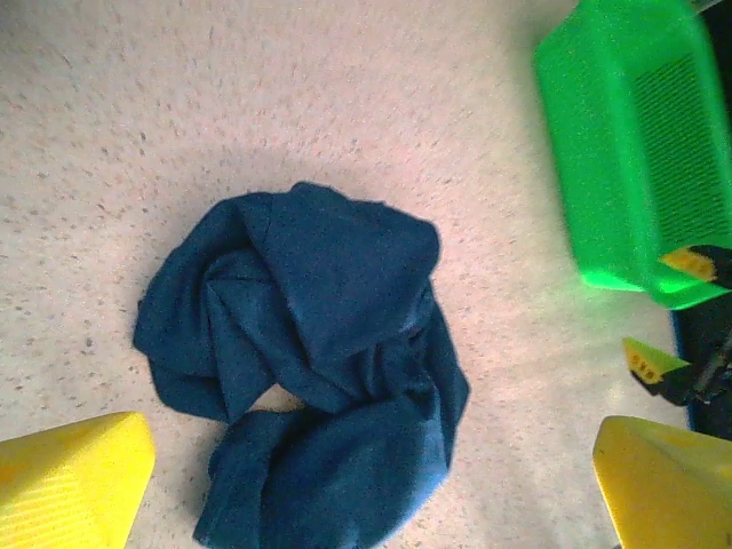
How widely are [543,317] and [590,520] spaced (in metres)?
0.232

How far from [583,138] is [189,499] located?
500mm

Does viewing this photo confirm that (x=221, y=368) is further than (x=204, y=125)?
No

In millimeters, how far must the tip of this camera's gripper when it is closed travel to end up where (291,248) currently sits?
189

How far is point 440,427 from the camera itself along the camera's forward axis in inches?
11.28

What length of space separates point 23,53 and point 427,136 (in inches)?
12.50

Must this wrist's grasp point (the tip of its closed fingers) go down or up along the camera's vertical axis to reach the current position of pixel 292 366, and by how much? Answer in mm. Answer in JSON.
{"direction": "down", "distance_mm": 26}

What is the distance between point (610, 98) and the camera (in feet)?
1.447

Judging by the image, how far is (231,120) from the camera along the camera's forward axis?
0.336 metres

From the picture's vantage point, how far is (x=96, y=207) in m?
0.283

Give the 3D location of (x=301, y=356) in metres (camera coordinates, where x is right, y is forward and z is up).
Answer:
(-0.042, 0.289, -0.053)

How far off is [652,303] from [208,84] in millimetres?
617

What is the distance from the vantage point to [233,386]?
28.1cm

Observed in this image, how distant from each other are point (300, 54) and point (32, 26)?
184 mm

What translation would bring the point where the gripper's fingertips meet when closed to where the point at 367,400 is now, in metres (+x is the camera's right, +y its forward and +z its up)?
(0.000, 0.206, -0.051)

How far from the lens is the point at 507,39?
0.522 m

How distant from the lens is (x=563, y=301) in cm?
51.3

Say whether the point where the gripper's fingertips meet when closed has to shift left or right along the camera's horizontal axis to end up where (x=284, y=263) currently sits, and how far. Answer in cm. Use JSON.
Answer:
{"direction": "left", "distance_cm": 5.0}

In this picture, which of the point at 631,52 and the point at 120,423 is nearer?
the point at 120,423

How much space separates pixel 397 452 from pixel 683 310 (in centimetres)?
57.8

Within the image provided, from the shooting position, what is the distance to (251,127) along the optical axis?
0.343m

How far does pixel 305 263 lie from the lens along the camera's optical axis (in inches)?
10.71

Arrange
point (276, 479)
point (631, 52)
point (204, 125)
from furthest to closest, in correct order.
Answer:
point (631, 52)
point (204, 125)
point (276, 479)

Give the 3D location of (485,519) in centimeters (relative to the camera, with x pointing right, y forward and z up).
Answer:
(11.2, 41.2, -23.0)

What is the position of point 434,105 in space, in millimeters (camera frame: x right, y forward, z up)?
(68, 446, 169)

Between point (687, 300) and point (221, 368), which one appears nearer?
point (221, 368)

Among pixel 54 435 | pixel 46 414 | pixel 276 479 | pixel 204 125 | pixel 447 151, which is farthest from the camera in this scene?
pixel 447 151
